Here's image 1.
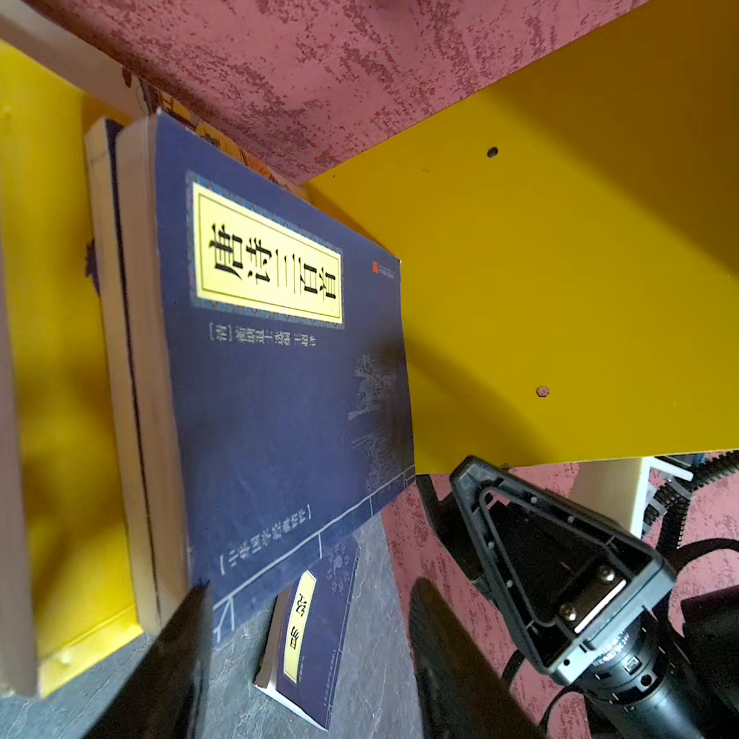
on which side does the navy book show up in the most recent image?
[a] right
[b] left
[b]
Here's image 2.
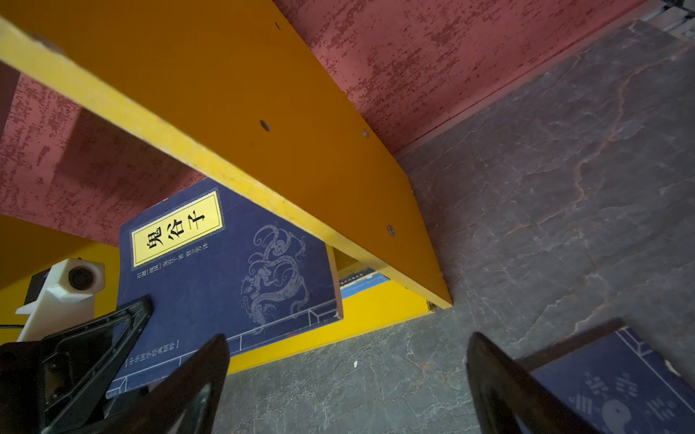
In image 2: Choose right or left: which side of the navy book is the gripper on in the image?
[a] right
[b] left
[a]
